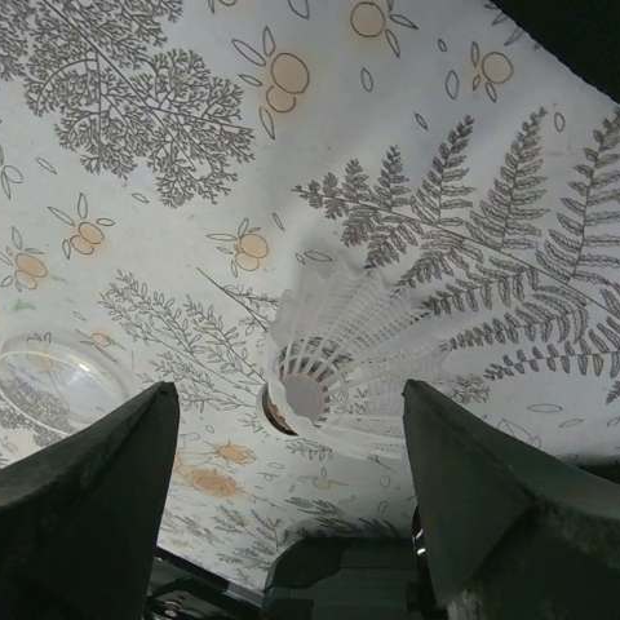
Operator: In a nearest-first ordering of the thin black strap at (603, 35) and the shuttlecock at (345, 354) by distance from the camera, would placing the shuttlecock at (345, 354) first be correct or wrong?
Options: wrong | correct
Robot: wrong
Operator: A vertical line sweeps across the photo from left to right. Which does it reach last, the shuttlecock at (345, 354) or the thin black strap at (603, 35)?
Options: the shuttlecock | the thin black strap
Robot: the thin black strap
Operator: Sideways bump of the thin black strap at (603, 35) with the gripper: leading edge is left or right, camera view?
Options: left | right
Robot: right
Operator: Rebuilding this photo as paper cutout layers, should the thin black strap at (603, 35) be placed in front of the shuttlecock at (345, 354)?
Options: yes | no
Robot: yes
